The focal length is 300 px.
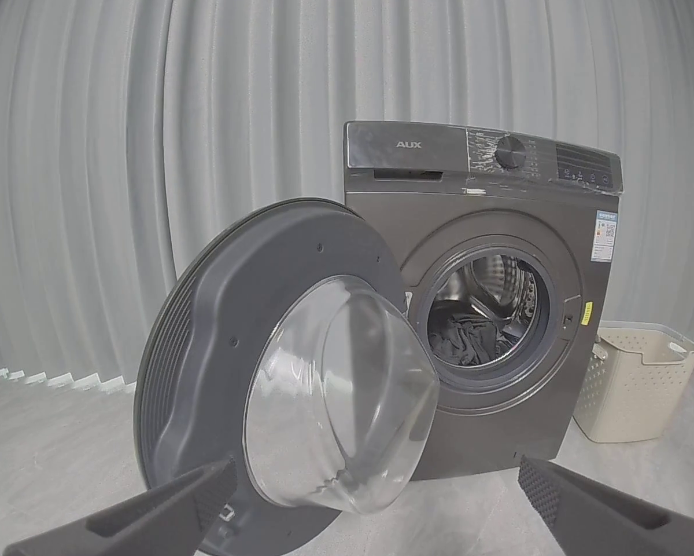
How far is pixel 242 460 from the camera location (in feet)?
0.761

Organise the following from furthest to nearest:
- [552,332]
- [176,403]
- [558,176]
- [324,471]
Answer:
[552,332] → [558,176] → [324,471] → [176,403]

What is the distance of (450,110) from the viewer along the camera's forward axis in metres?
0.920

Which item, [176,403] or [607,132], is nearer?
[176,403]

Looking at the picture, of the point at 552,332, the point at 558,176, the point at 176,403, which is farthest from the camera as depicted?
the point at 552,332

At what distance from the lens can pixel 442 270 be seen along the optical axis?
0.546 meters

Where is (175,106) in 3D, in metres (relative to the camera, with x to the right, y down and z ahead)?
(-0.601, -0.609, 0.914)

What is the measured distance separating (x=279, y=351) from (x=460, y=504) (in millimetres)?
684

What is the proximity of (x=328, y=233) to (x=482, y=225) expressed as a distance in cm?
34.8

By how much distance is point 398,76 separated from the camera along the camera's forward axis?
2.975 feet

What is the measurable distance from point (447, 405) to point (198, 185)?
1.057 metres

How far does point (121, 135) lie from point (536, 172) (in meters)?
1.298

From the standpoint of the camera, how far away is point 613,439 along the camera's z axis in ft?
2.163

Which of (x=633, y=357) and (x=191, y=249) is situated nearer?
(x=633, y=357)

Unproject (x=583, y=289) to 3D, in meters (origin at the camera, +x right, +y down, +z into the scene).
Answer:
(0.513, 0.014, 0.541)

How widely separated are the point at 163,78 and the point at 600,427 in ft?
6.136

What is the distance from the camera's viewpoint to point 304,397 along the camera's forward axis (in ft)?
0.813

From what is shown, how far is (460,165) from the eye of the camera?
19.22 inches

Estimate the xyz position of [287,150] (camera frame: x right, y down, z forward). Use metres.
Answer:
(-0.204, -0.433, 0.989)

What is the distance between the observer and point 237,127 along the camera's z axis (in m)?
0.980

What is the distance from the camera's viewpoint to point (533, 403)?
60.5 cm

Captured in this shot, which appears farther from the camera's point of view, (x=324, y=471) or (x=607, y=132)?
(x=607, y=132)

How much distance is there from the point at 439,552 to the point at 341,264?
64.8 cm
